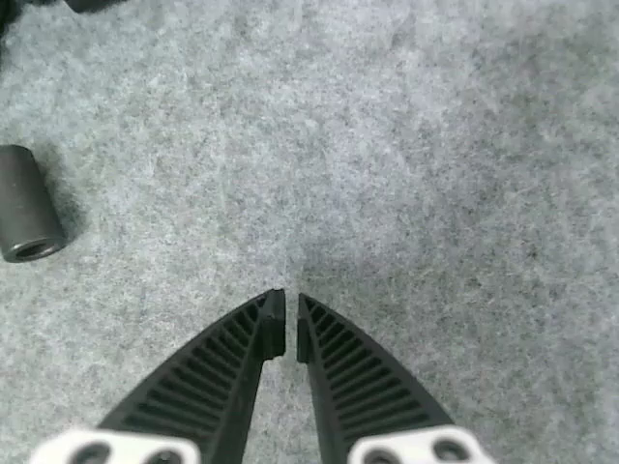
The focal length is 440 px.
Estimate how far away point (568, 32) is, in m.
0.142
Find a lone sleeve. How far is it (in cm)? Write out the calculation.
Location: (29, 217)
Edges: (33, 155), (33, 259)
Apparent size = 259 - 155 = 104 px
True size ≈ 3.5 cm
Depth = focal length · true size / apparent size = 440 · 3.5 / 104 = 14.8 cm
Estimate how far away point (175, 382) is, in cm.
8.7
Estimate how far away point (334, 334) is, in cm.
11.0
